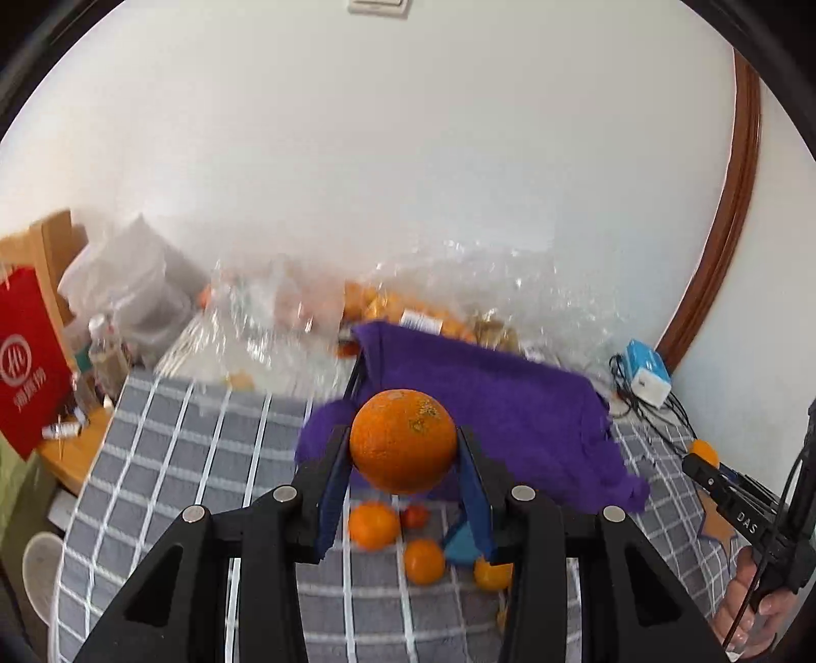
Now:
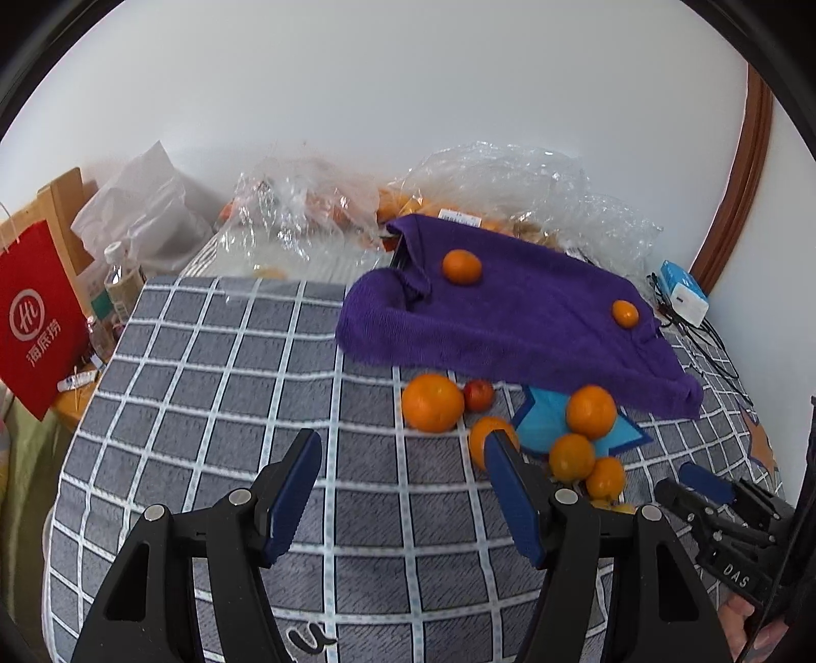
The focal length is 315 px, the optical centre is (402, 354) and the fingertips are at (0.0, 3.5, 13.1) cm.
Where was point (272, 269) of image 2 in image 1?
[241, 374]
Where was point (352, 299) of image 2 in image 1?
[310, 427]
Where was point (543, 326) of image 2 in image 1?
[492, 436]
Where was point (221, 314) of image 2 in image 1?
[196, 424]
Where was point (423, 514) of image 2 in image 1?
[362, 611]
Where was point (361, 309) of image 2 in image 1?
[318, 437]
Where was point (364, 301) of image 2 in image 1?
[320, 430]
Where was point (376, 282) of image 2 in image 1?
[332, 412]
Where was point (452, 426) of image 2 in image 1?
[391, 540]
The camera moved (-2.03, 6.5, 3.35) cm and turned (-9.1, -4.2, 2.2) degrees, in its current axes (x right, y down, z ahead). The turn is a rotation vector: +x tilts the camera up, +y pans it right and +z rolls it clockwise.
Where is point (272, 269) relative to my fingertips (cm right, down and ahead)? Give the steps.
In image 1: (241, 374)
Lens distortion: too large to triangulate
Estimated depth ≈ 28.0 cm
Right of the camera ≈ -12.8 cm
Down from the camera ≈ -8.3 cm
Offset = (right, down, depth) − fingertips = (-12.8, -8.3, 28.0) − (0.0, 3.5, 13.1) = (-12.8, -11.8, 14.9) cm
Would closing now pinch that exact spot? no
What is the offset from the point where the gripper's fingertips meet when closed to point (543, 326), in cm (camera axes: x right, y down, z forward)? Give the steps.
In image 1: (492, 436)
Lens distortion: too large to triangulate
Estimated depth ≈ 29.2 cm
Right of the camera ≈ 14.1 cm
Down from the camera ≈ -2.8 cm
Offset = (right, down, depth) − fingertips = (14.1, -2.8, 29.2) − (0.0, 3.5, 13.1) = (14.1, -6.3, 16.1) cm
Would closing now pinch that exact spot? no
